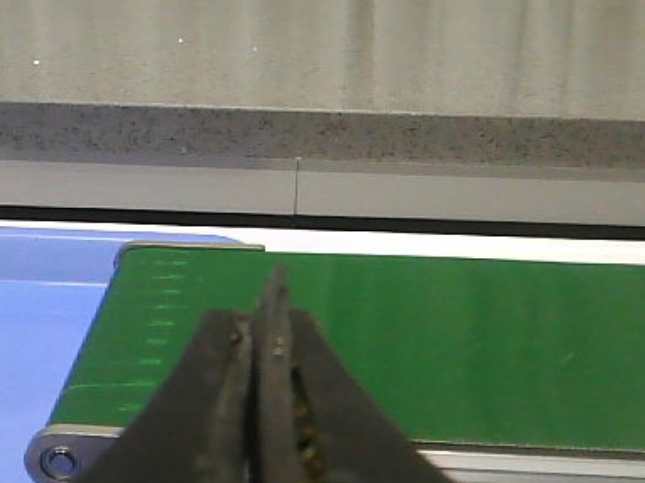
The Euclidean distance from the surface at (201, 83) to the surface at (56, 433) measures 15.5 inches.
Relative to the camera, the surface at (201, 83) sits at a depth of 25.4 inches.
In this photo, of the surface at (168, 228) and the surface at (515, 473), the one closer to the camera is the surface at (515, 473).
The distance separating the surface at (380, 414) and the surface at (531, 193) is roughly 22.5 inches.
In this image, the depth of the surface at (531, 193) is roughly 25.2 inches.
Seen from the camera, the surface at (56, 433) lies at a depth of 11.9 inches.
